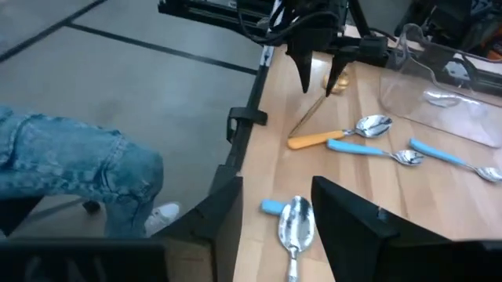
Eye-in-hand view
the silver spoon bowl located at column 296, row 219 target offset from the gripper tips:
Right 3.7 cm, down 13.0 cm and forward 14.3 cm.
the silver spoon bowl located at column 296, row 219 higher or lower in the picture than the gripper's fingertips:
Lower.
